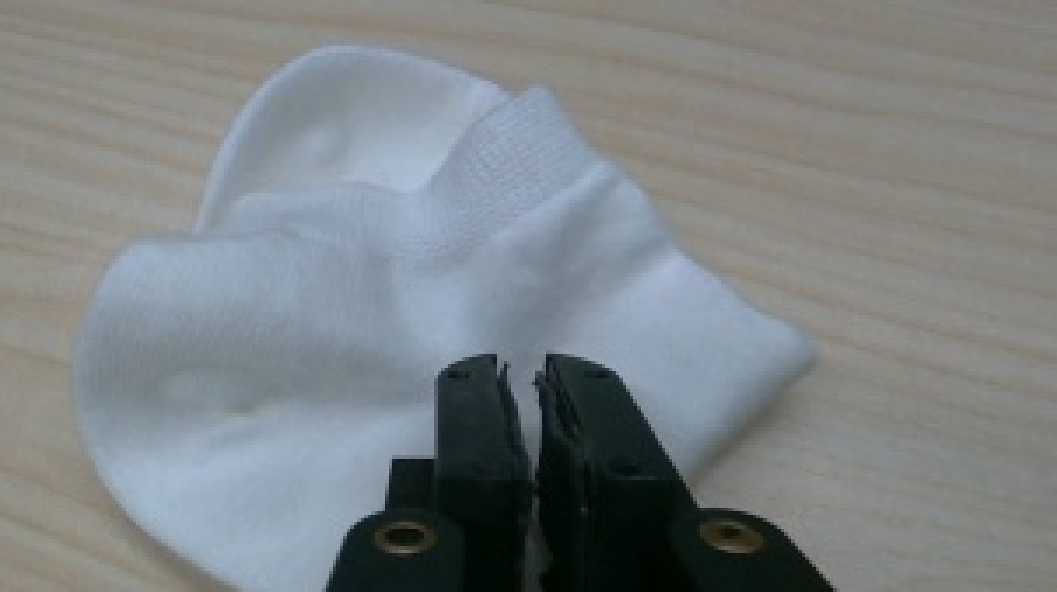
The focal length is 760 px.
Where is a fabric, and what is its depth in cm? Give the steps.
Location: (421, 236)
Opposite edges: (206, 569), (601, 157)
Apparent span = sqrt((601 - 206)^2 + (569 - 157)^2) = 571 px
True span ≈ 8.0 cm
Depth = focal length * true span / apparent span = 760 * 8.0 / 571 = 10.6 cm
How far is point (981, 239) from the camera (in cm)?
14.1
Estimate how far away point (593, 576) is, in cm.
7.5
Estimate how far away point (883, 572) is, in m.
0.11
